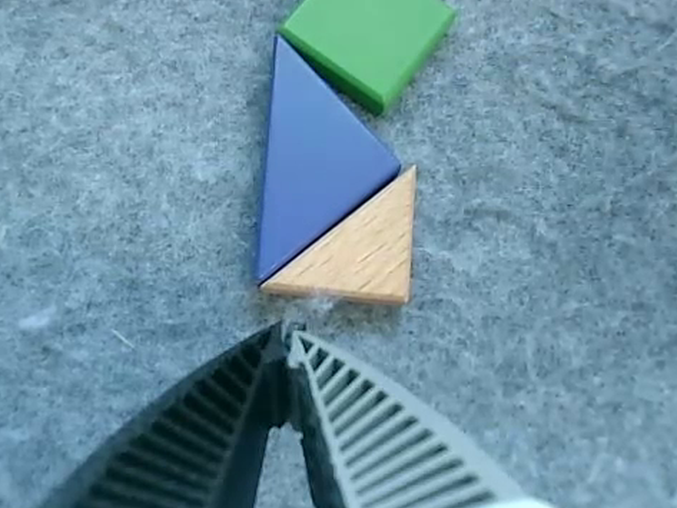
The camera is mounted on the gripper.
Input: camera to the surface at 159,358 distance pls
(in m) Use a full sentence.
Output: The z-distance from the camera to the surface at 159,358 is 0.148 meters.
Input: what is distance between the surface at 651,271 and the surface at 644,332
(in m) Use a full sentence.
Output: As the crow flies, the surface at 651,271 to the surface at 644,332 is 0.018 meters.
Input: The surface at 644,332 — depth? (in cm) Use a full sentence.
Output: The depth of the surface at 644,332 is 16.6 centimeters.
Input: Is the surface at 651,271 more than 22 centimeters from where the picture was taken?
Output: nope
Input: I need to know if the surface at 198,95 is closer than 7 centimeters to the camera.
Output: nope
